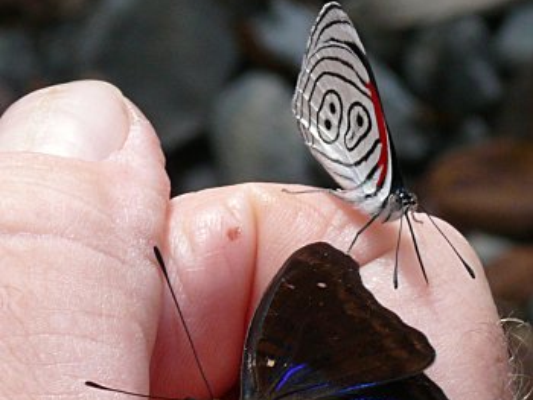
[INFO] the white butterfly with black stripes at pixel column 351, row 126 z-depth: 25 cm.
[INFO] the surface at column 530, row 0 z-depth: 52 cm.
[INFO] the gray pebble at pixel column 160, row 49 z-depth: 50 cm.
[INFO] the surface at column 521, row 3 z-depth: 52 cm.
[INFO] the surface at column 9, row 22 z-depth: 52 cm.
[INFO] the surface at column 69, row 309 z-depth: 19 cm.
